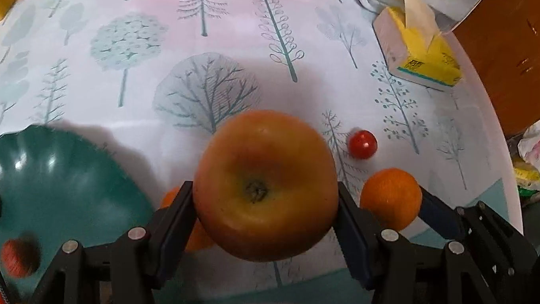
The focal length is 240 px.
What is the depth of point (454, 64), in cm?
26.7
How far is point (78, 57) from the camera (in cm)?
19.8
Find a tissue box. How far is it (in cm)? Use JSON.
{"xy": [434, 67], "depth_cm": 26.3}
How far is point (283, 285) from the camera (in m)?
0.159
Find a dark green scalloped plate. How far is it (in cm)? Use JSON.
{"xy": [62, 189], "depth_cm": 14.0}
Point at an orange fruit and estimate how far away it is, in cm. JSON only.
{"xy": [390, 194], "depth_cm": 11.7}
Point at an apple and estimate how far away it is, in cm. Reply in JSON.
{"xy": [264, 181], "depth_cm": 9.1}
